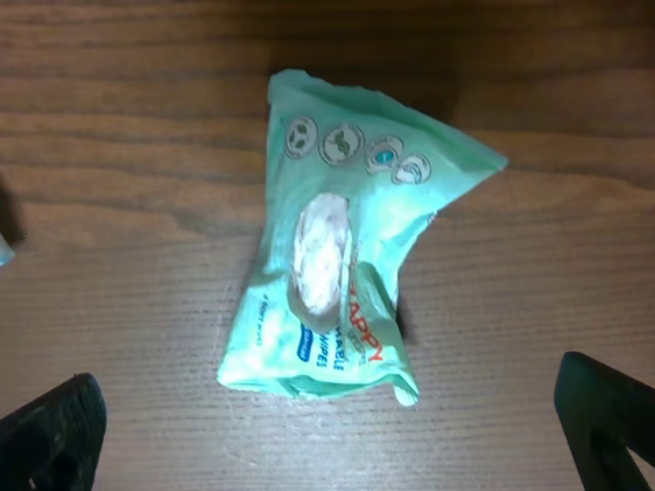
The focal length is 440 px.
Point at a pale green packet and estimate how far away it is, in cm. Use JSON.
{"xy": [359, 149], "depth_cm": 13.5}
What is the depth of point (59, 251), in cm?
18.2
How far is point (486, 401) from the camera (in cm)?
19.0
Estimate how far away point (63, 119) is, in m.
0.17
